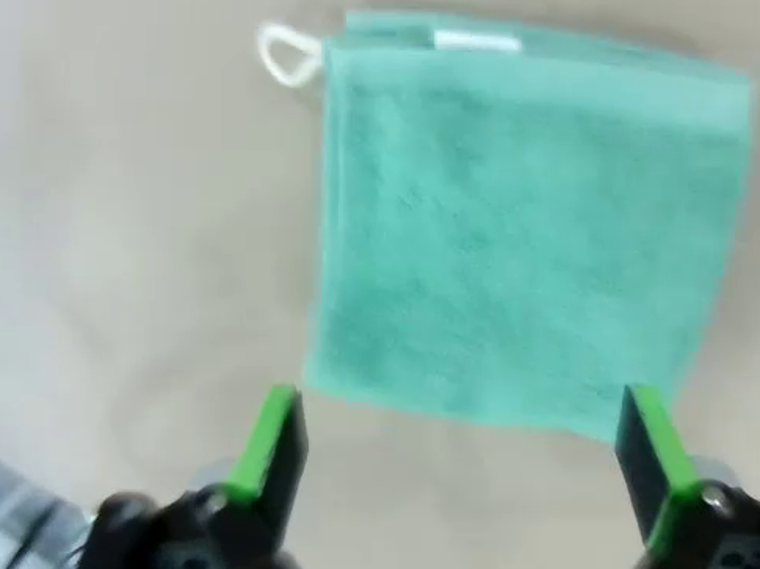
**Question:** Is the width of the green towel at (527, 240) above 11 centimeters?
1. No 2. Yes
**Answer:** 2. Yes

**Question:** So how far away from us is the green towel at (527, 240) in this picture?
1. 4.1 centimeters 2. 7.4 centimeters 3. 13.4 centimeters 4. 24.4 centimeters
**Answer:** 4. 24.4 centimeters

